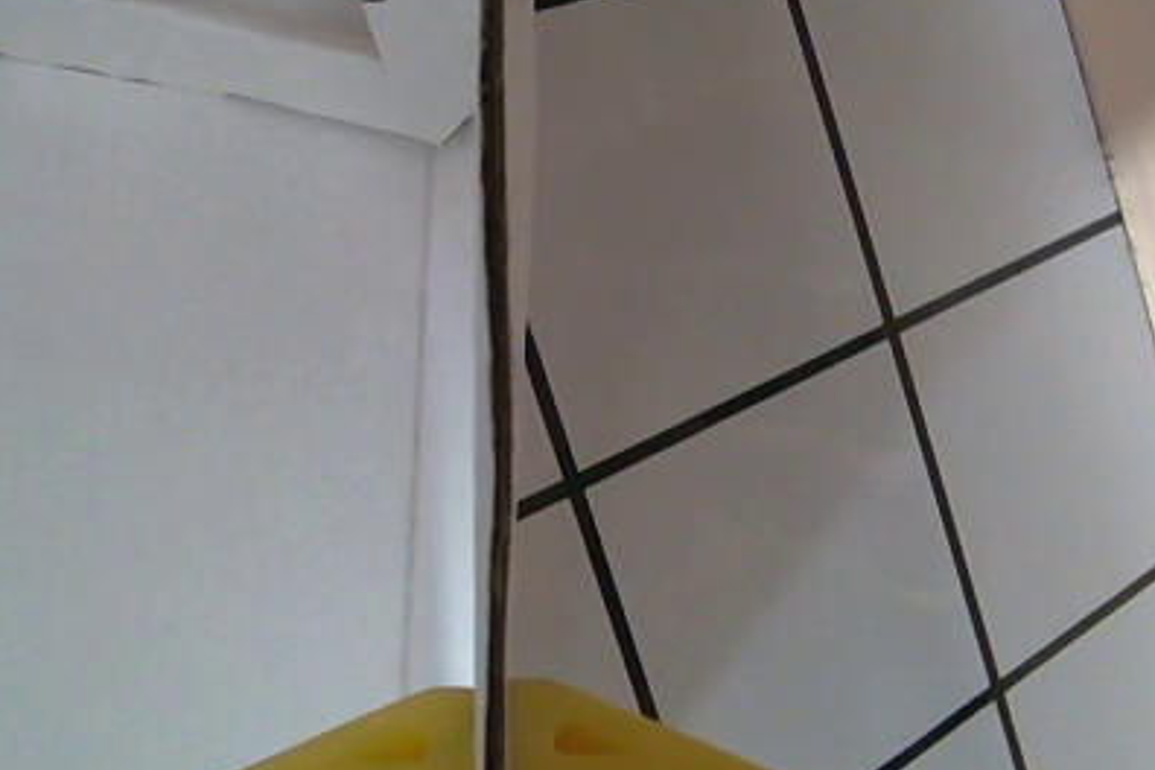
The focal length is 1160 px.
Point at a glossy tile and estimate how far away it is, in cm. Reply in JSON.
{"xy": [1054, 430], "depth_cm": 31.3}
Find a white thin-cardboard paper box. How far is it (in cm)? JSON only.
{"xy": [48, 427], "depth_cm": 20.0}
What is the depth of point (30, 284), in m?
0.20
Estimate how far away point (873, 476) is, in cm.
28.4
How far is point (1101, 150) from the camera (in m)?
0.33
